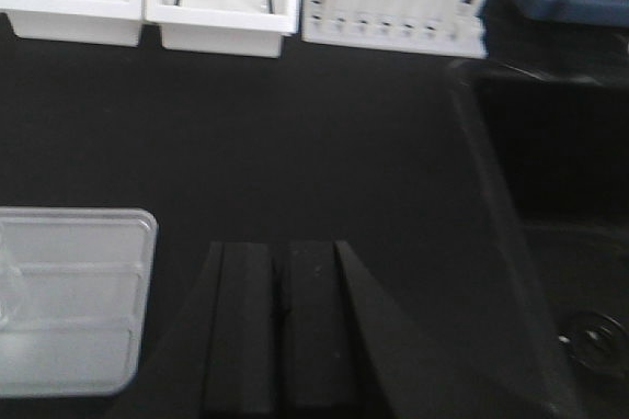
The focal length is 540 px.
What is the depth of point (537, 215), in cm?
78.0
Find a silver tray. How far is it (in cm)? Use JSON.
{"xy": [92, 332], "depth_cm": 37.9}
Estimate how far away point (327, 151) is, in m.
0.523
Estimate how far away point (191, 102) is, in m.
0.551
